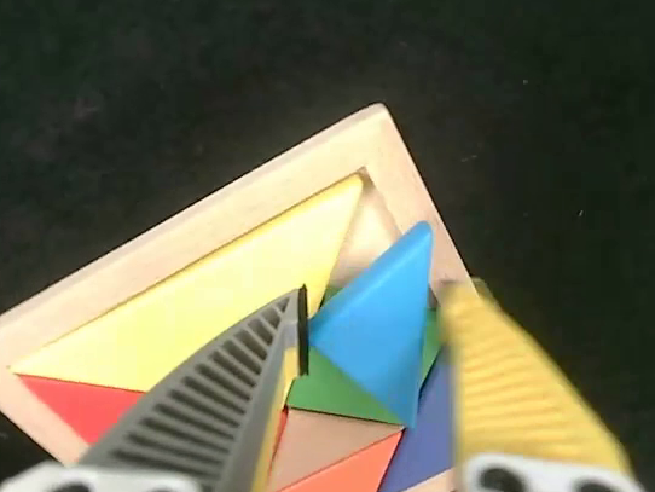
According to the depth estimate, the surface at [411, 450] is 162 millimeters from the camera.
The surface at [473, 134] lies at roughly 136 millimeters from the camera.
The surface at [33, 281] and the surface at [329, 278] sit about 72 millimeters from each other.
